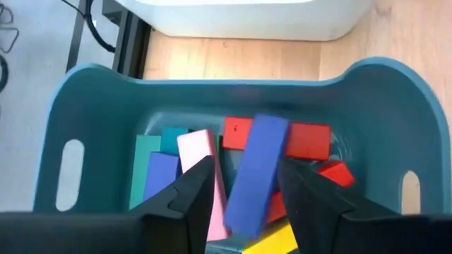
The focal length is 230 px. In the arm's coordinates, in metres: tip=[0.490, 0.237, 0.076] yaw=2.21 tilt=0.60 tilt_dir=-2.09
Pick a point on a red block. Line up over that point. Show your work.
Red block: pixel (308, 142)
Where the gripper would land: (259, 170)
Offset right in the image ~ 0.031 m
Offset up in the image ~ 0.018 m
Image right, in the arm's axes = (cos(yaw), sin(yaw)) = (cos(2.21), sin(2.21)) = (-0.597, 0.803)
Image up, in the arm's axes = (-sin(yaw), cos(yaw)) = (-0.803, -0.597)
Move = offset right * image right + offset up * image up = 0.031 * (-0.597, 0.803) + 0.018 * (-0.803, -0.597) = (-0.033, 0.014) m
Target = tip + move = (0.490, 0.237) + (-0.033, 0.014) = (0.457, 0.251) m
Distance to move = sqrt((-0.033)**2 + 0.014**2) = 0.036 m
Lined up before the move (within 0.02 m)? 0.036 >= 0.02, so no
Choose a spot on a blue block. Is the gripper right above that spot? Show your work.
Blue block: pixel (245, 215)
Where the gripper would land: (259, 170)
Offset right in the image ~ -0.010 m
Offset up in the image ~ -0.027 m
Image right, in the arm's axes = (cos(yaw), sin(yaw)) = (cos(2.21), sin(2.21)) = (-0.597, 0.803)
Image up, in the arm's axes = (-sin(yaw), cos(yaw)) = (-0.803, -0.597)
Move = offset right * image right + offset up * image up = -0.010 * (-0.597, 0.803) + (-0.027) * (-0.803, -0.597) = (0.028, 0.008) m
Target = tip + move = (0.490, 0.237) + (0.028, 0.008) = (0.518, 0.245) m
Distance to move = sqrt(0.028**2 + 0.008**2) = 0.029 m
Lined up (within 0.02 m)? 0.029 >= 0.02, so no
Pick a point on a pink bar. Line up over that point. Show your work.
Pink bar: pixel (196, 144)
Where the gripper would land: (259, 170)
Offset right in the image ~ -0.045 m
Offset up in the image ~ 0.018 m
Image right, in the arm's axes = (cos(yaw), sin(yaw)) = (cos(2.21), sin(2.21)) = (-0.597, 0.803)
Image up, in the arm's axes = (-sin(yaw), cos(yaw)) = (-0.803, -0.597)
Move = offset right * image right + offset up * image up = -0.045 * (-0.597, 0.803) + 0.018 * (-0.803, -0.597) = (0.012, -0.047) m
Target = tip + move = (0.490, 0.237) + (0.012, -0.047) = (0.502, 0.190) m
Distance to move = sqrt(0.012**2 + (-0.047)**2) = 0.049 m
Lined up before the move (within 0.02 m)? 0.049 >= 0.02, so no
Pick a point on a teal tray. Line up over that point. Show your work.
Teal tray: pixel (376, 103)
Where the gripper would land: (259, 170)
Offset right in the image ~ 0.064 m
Offset up in the image ~ 0.034 m
Image right, in the arm's axes = (cos(yaw), sin(yaw)) = (cos(2.21), sin(2.21)) = (-0.597, 0.803)
Image up, in the arm's axes = (-sin(yaw), cos(yaw)) = (-0.803, -0.597)
Move = offset right * image right + offset up * image up = 0.064 * (-0.597, 0.803) + 0.034 * (-0.803, -0.597) = (-0.066, 0.031) m
Target = tip + move = (0.490, 0.237) + (-0.066, 0.031) = (0.424, 0.268) m
Distance to move = sqrt((-0.066)**2 + 0.031**2) = 0.073 m
Lined up before the move (within 0.02 m)? 0.073 >= 0.02, so no
